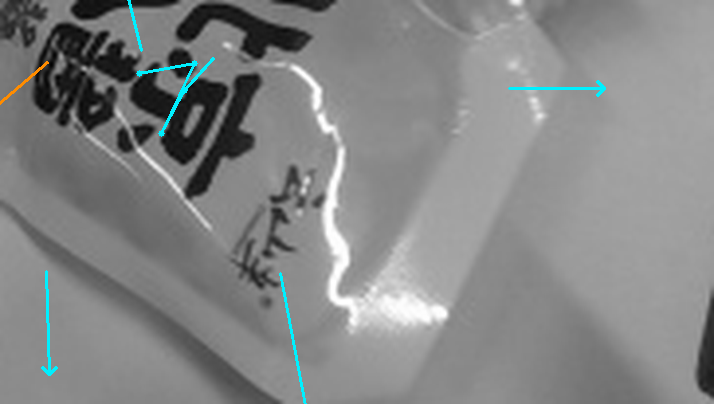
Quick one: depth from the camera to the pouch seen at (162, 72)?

125 mm

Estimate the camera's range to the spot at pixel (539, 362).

121 mm

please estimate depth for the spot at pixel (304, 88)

126 mm

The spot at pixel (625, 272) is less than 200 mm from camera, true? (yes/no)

yes

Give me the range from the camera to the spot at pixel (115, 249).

120 mm

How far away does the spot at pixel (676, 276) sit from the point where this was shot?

125 mm

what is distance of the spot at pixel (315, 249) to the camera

117 mm

